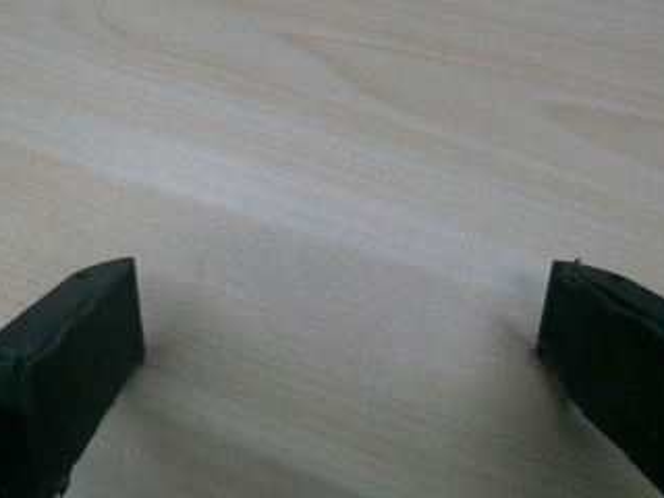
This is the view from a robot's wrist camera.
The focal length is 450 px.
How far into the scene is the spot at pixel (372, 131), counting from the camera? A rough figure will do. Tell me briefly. Looking through the camera, the spot at pixel (372, 131) is about 5 inches away.
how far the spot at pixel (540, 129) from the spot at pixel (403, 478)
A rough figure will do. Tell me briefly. distance from the spot at pixel (540, 129) to the spot at pixel (403, 478) is roughly 4 inches
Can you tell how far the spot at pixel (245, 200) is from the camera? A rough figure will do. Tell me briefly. Relative to the camera, the spot at pixel (245, 200) sits at a depth of 5 inches.
